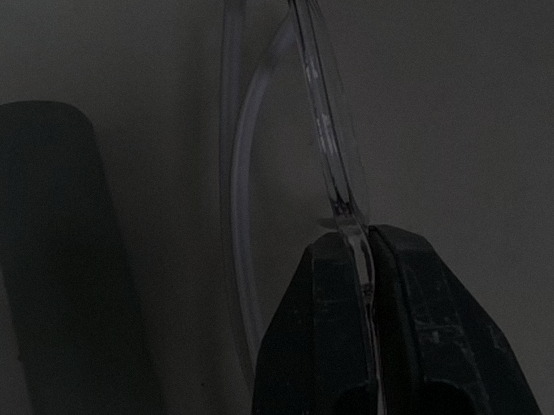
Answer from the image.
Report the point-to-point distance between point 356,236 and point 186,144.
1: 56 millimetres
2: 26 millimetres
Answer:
1
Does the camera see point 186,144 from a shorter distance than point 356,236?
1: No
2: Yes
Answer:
1
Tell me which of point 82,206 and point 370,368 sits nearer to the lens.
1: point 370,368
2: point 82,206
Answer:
1
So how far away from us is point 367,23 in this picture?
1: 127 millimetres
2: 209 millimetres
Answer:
1
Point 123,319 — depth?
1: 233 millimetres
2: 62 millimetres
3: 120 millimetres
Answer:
3
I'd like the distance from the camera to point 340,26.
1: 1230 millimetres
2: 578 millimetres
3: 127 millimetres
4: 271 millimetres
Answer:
3
